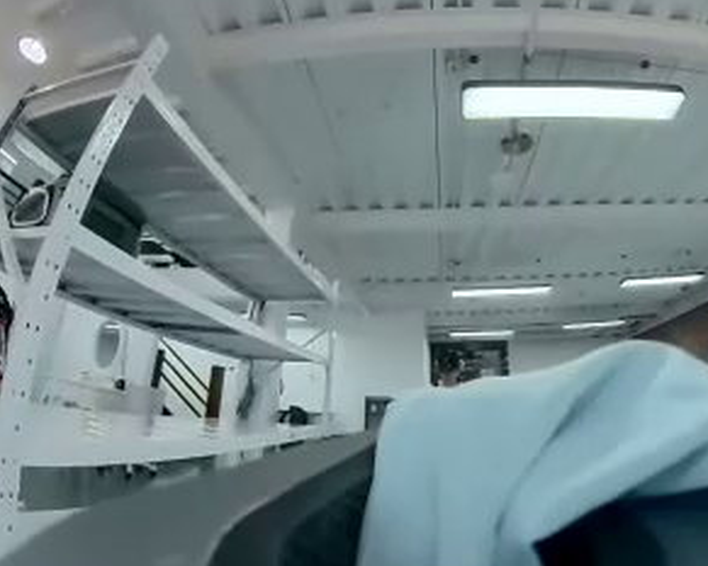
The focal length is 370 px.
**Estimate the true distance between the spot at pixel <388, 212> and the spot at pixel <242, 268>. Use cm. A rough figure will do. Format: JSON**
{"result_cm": 166}

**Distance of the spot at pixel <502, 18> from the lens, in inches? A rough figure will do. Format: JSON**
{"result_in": 52}

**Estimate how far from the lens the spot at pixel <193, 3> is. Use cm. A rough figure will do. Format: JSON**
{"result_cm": 154}

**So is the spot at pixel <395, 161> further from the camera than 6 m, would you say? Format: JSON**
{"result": false}

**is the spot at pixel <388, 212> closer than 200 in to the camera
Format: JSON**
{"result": true}

